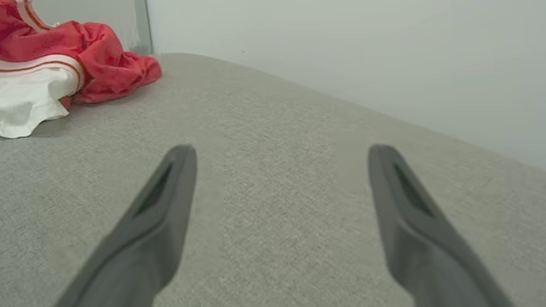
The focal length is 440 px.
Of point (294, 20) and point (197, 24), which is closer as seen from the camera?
point (294, 20)

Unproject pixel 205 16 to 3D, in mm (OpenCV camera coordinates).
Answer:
(-140, -288, 898)

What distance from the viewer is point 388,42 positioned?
630 mm

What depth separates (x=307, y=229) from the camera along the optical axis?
0.287m

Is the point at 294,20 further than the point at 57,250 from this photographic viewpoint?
Yes

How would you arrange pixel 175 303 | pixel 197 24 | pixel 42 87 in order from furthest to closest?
pixel 197 24 → pixel 42 87 → pixel 175 303

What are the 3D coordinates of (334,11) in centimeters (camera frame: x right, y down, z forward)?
(9.7, -22.4, 67.4)

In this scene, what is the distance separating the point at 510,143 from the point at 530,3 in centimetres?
17.8

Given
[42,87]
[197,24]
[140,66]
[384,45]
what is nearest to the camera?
[42,87]

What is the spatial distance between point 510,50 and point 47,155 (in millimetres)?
521

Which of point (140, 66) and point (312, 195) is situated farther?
point (140, 66)

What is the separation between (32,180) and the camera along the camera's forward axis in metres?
0.338

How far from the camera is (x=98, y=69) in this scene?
17.00 inches

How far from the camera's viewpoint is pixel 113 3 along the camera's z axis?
974 mm

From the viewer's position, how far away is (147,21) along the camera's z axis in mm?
1050

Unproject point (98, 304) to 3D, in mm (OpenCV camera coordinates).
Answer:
(-28, 24, 70)

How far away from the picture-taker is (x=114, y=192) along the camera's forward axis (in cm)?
32.0

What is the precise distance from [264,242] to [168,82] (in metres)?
0.303

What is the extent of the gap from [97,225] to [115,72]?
0.208 m

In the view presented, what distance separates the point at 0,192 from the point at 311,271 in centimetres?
24.1

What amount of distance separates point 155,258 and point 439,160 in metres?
0.336

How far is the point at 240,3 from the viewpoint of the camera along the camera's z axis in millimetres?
813

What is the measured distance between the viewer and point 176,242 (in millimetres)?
89
